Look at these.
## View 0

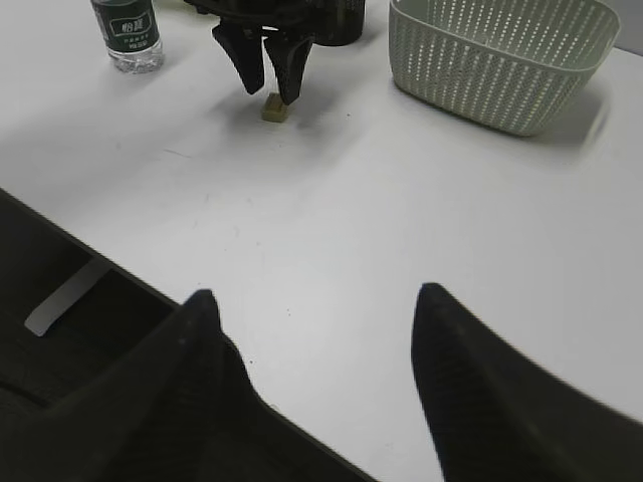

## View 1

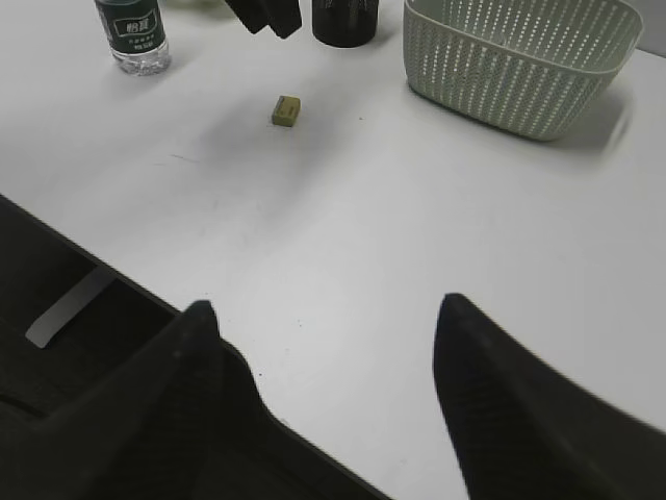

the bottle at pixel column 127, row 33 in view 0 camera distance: 20.3 inches
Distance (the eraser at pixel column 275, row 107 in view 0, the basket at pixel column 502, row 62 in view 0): 8.6 inches
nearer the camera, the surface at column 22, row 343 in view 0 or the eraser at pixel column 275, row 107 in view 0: the eraser at pixel column 275, row 107 in view 0
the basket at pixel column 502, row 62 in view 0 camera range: 17.4 inches
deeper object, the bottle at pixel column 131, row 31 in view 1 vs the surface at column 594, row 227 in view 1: the bottle at pixel column 131, row 31 in view 1
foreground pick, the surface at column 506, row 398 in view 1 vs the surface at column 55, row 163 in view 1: the surface at column 506, row 398 in view 1
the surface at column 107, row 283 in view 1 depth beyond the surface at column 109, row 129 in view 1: 27.5 inches
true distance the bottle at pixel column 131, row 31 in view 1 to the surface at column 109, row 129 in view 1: 4.0 inches
